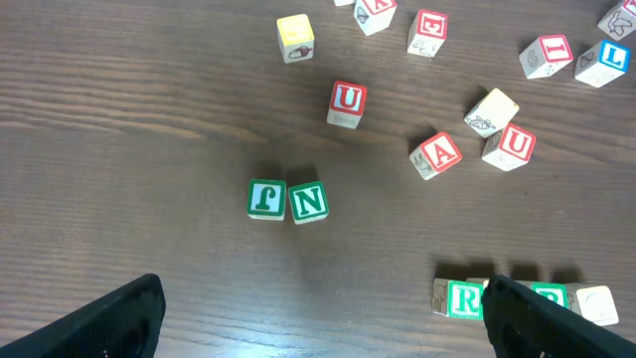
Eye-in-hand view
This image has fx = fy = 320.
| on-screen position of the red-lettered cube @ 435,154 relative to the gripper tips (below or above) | Above |
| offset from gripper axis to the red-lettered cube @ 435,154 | Right: 10.3 cm, then down: 3.4 cm |
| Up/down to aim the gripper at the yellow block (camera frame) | Up |
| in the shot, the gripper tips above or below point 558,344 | Above |
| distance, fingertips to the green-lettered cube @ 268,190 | 17.9 cm |
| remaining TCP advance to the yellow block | 26.6 cm |
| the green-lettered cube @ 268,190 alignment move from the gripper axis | Left: 4.2 cm, then down: 5.4 cm |
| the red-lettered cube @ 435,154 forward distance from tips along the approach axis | 19.6 cm |
